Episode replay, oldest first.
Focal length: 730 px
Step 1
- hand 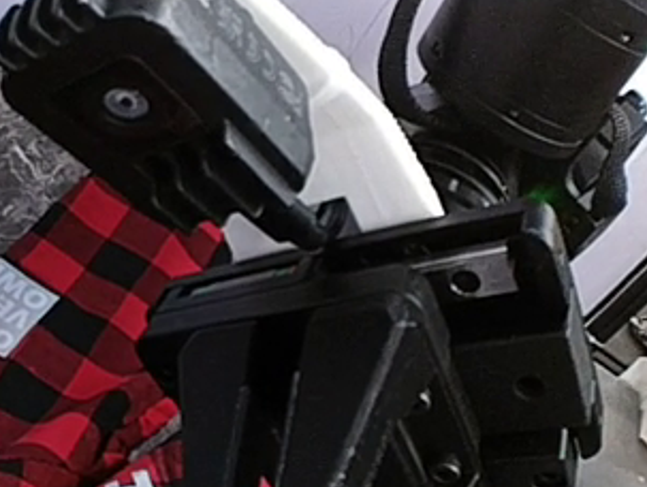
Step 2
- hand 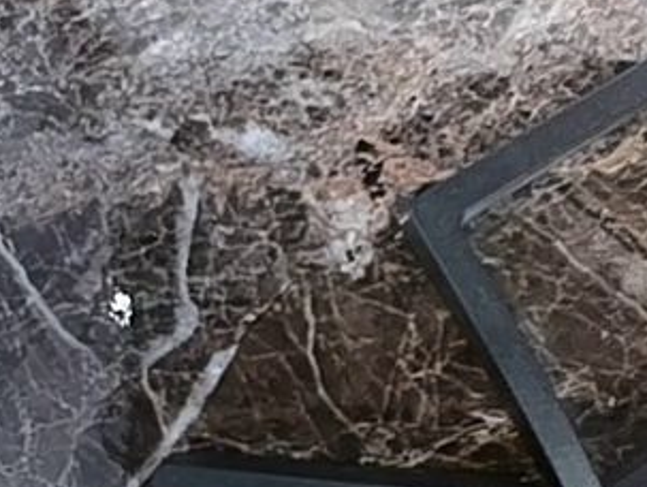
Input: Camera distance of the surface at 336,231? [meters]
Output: approximately 0.141 m
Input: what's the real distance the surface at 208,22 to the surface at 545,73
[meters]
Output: approximately 0.069 m
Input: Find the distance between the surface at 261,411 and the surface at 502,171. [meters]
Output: approximately 0.063 m
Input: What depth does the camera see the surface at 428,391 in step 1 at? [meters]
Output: approximately 0.141 m
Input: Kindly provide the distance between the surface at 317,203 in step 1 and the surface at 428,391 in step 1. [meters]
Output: approximately 0.048 m
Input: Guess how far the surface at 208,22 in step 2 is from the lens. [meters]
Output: approximately 0.148 m
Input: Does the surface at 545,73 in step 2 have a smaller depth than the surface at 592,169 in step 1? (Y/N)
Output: Y
